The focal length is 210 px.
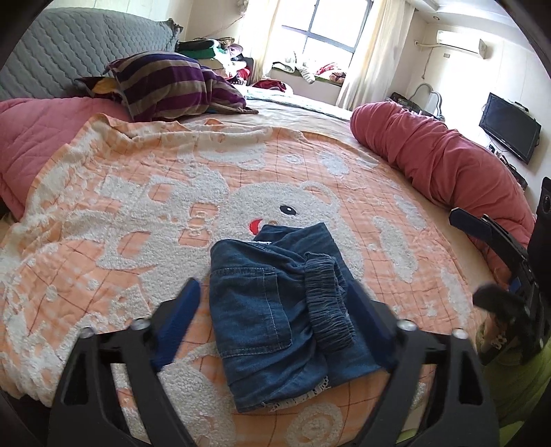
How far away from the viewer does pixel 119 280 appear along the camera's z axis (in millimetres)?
212

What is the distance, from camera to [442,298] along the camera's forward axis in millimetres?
293

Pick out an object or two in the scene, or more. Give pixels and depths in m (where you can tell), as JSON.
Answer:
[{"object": "TV", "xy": [510, 127]}, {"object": "blue denim pants", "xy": [262, 303], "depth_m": 0.197}, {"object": "rolled red quilt", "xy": [441, 155], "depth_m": 0.522}, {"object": "purple striped pillow", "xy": [172, 86], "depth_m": 0.500}]

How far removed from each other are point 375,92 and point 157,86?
2.946 metres

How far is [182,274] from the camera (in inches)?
9.75

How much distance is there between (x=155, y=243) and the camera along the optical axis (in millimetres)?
272

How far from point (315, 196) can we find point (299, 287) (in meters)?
0.282

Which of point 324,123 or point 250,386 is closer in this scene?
point 250,386

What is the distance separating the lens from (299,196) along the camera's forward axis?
43.7 centimetres

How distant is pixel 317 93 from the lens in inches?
94.58

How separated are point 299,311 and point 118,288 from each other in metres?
0.219

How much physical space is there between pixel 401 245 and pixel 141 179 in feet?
1.844

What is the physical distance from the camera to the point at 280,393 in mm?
136

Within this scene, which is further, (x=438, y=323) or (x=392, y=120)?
(x=392, y=120)

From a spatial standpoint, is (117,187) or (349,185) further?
(349,185)

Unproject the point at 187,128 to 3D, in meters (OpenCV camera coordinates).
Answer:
(-0.242, -0.275, 0.511)

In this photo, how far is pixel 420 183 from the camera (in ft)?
2.029

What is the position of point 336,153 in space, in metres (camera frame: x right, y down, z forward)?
(0.212, -0.249, 0.665)
